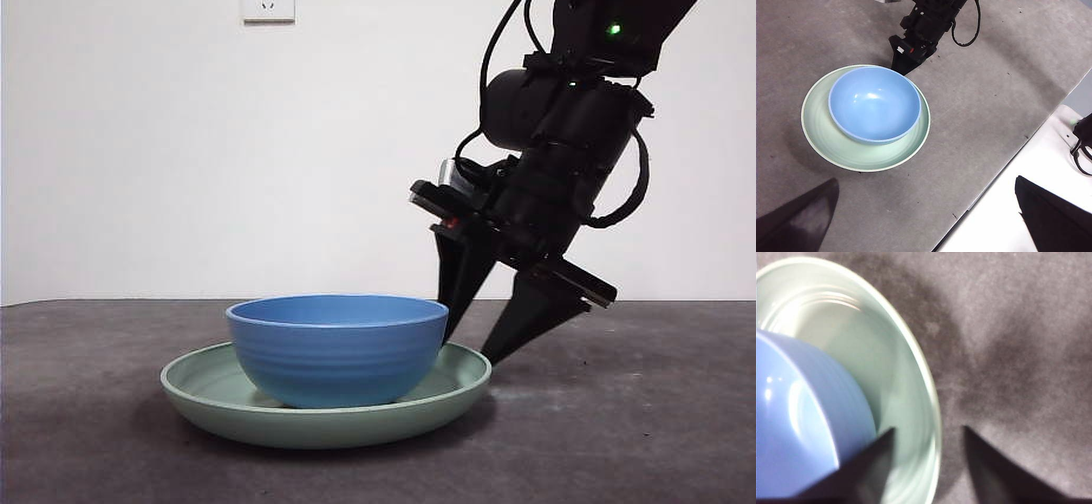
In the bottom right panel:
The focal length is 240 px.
pre-approach TCP alignment for the plate seen at 897,373: 1.8 centimeters to the left, then 2.7 centimeters up
the bowl seen at 797,410 lateral offset from jaws: 8.4 centimeters to the left
TCP approach distance the plate seen at 897,373: 1.9 centimeters
fingertip advance needed to reach the bowl seen at 797,410: 3.0 centimeters
